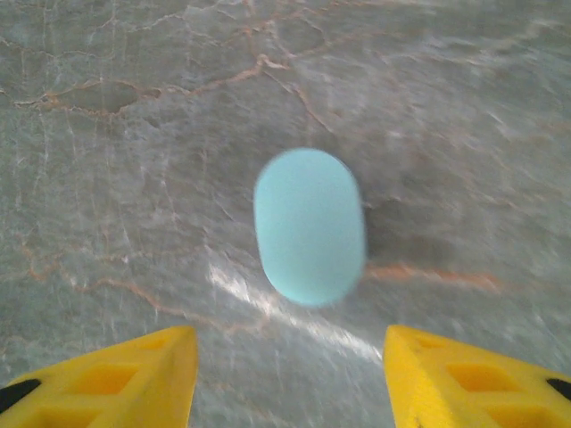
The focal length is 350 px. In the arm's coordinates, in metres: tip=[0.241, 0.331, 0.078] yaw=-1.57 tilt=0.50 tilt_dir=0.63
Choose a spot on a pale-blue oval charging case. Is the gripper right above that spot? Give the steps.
Pale-blue oval charging case: pixel (308, 209)
Going straight down, the gripper lands at: (323, 297)
Gap right in the picture ≈ -0.006 m
Gap up in the picture ≈ 0.033 m
Picture right, in the arm's axes = (cos(yaw), sin(yaw)) = (cos(-1.57), sin(-1.57)) = (0.001, -1.000)
Picture up, in the arm's axes = (-sin(yaw), cos(yaw)) = (1.000, 0.001)
Move = gap right × picture right + gap up × picture up = -0.006 × (0.001, -1.000) + 0.033 × (1.000, 0.001) = (0.033, 0.006) m
New position = tip + move = (0.241, 0.331) + (0.033, 0.006) = (0.274, 0.337) m
Distance to move = √(0.033² + 0.006²) = 0.034 m
Lined up (within 0.02 m)? 0.034 ≥ 0.02, so no
